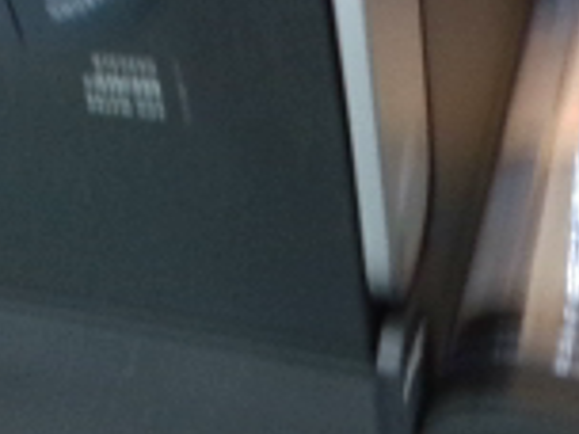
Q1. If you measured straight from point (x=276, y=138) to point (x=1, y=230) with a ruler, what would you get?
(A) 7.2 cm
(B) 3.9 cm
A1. (A) 7.2 cm

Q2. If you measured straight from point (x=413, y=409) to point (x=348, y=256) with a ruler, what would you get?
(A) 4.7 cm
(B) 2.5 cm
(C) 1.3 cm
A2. (A) 4.7 cm

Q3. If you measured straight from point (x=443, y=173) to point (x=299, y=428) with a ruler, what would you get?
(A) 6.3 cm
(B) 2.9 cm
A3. (A) 6.3 cm

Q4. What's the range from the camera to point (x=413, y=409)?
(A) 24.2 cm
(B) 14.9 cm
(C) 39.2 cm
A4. (A) 24.2 cm

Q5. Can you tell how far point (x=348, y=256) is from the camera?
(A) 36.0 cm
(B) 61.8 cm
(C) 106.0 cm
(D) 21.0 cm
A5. (D) 21.0 cm

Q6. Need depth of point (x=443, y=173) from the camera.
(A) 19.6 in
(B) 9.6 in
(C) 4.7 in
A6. (B) 9.6 in

